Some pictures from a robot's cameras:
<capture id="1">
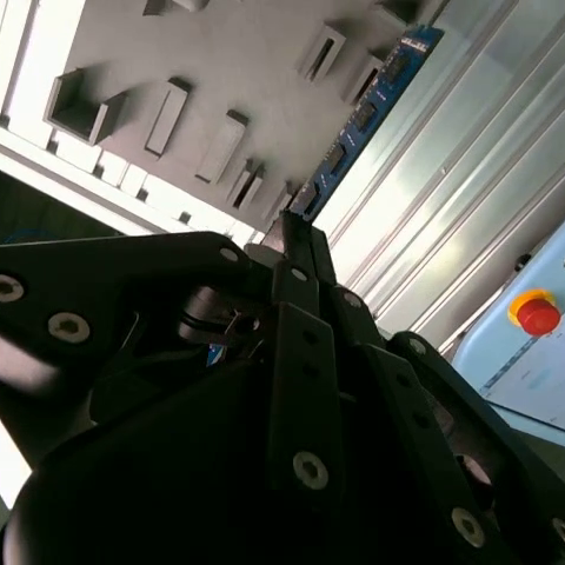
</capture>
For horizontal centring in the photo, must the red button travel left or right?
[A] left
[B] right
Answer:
A
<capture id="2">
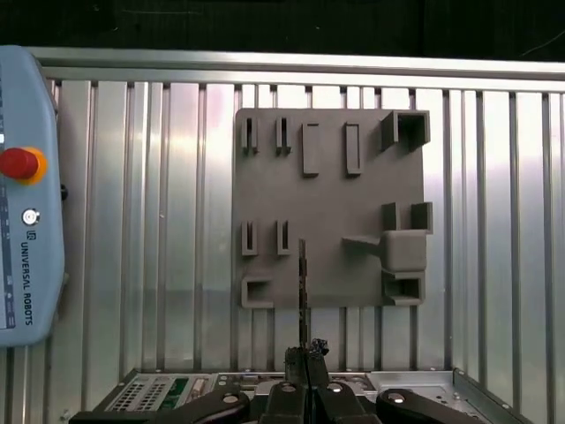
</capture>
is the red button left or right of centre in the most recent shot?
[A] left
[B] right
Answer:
A
